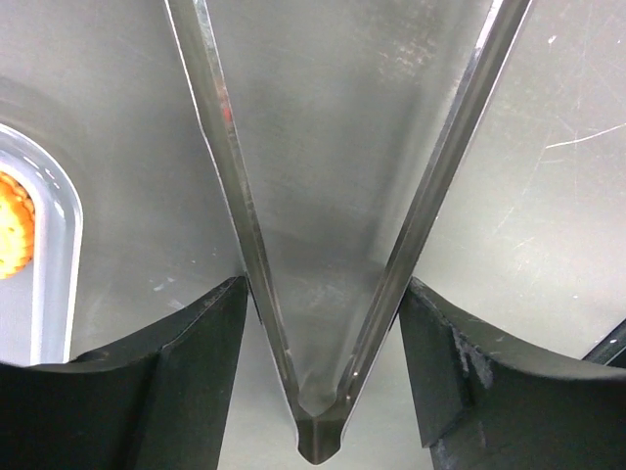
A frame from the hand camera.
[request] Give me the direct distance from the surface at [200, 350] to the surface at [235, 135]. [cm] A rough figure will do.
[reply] 7
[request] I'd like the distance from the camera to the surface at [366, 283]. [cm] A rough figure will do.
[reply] 15
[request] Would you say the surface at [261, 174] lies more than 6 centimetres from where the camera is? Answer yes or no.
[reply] Yes
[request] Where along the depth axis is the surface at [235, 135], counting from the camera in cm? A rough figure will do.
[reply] 12
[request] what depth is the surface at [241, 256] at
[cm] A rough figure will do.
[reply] 14
